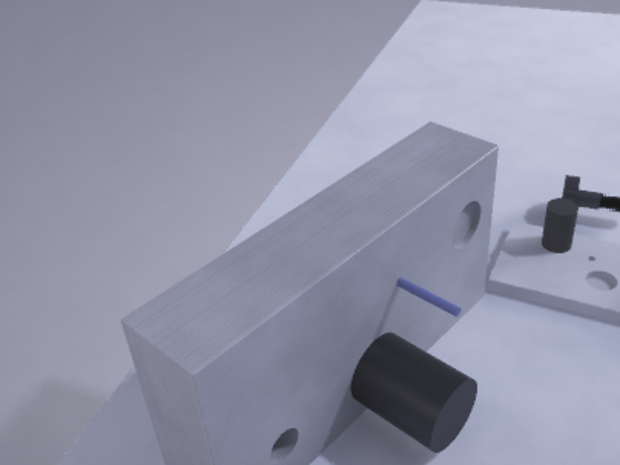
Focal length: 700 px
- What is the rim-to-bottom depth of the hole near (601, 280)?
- Around 0.005 meters
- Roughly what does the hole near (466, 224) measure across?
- Around 0.027 meters
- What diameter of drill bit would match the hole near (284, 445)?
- Around 0.017 meters
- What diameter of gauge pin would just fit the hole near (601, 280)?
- Around 0.018 meters
